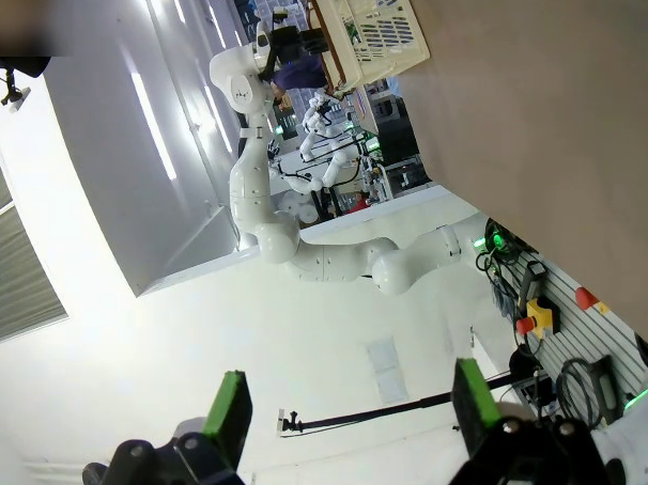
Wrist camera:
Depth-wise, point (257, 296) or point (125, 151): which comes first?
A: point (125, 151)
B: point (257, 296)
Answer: B
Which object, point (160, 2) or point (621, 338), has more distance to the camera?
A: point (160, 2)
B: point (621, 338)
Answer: A
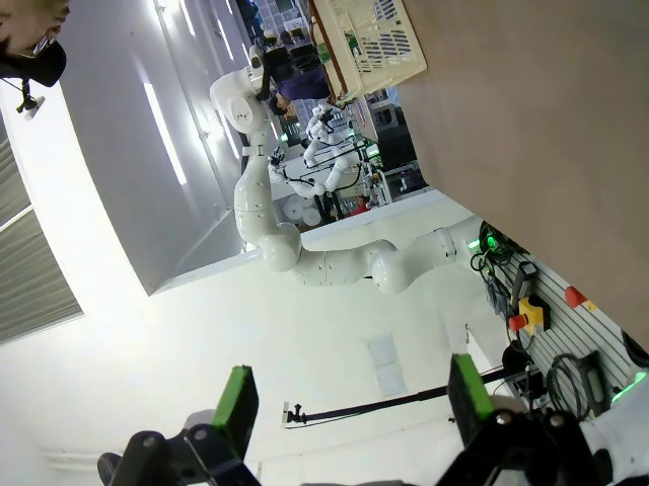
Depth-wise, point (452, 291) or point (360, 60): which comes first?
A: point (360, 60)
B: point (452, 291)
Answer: A
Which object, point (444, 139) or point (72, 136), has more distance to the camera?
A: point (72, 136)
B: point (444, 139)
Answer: A
